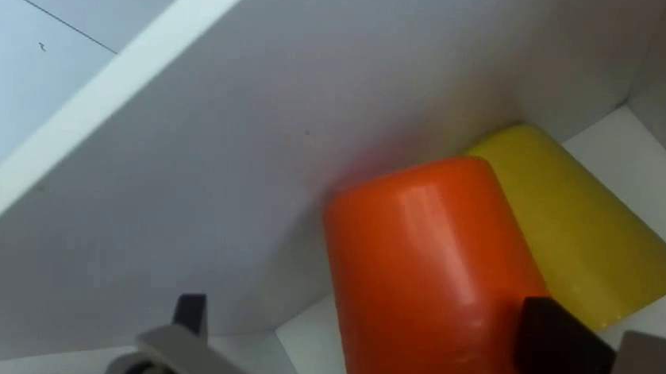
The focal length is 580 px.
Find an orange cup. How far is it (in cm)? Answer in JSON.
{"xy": [434, 294], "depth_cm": 17.0}
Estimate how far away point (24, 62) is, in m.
0.331
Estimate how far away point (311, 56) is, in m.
0.128
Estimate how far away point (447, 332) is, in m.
0.167
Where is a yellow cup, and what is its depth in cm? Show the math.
Pixel: (587, 230)
Endpoints: (475, 143), (648, 305)
Apparent span = √((648 − 475)² + (305 − 143)²) = 237 px
Physical span ≈ 8.4 cm
Depth = focal length × physical span ÷ apparent span = 580 × 8.4 ÷ 237 = 20.6 cm
